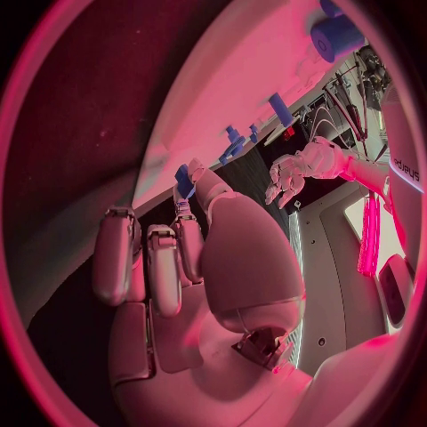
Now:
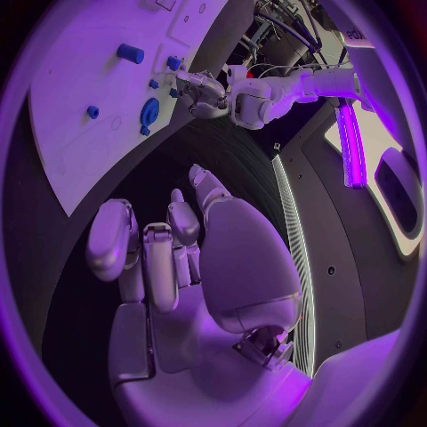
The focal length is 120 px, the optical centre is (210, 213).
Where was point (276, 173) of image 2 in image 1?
[290, 230]
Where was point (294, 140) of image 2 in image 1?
[314, 205]
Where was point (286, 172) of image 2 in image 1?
[301, 232]
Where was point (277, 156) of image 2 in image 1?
[295, 213]
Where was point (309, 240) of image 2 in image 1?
[307, 306]
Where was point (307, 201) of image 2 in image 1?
[314, 268]
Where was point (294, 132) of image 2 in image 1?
[317, 197]
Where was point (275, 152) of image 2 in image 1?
[294, 209]
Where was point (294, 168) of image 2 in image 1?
[309, 232]
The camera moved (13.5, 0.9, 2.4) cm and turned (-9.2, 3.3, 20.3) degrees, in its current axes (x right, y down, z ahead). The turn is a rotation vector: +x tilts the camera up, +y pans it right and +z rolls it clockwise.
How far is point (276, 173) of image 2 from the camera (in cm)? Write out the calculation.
Same point in image 1: (290, 230)
Lens distortion: too large to triangulate
Estimated depth ≈ 227.1 cm
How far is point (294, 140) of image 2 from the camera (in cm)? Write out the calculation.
Same point in image 1: (314, 205)
Lens distortion: too large to triangulate
Estimated depth ≈ 216.5 cm
